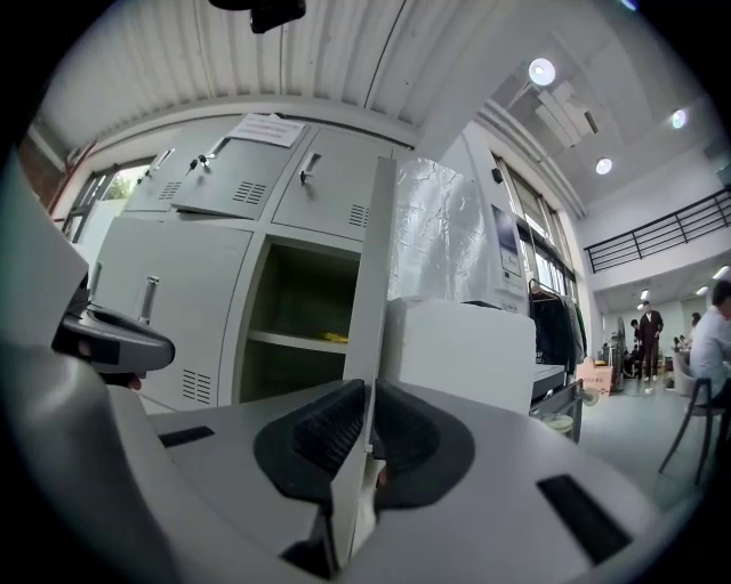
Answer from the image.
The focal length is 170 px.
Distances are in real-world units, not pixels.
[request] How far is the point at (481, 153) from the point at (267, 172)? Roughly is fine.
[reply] 274 cm
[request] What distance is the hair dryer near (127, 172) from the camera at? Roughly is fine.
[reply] I can't spot any hair dryer.
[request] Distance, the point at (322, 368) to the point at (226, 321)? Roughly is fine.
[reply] 48 cm
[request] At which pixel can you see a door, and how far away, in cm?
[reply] (371, 297), 12 cm
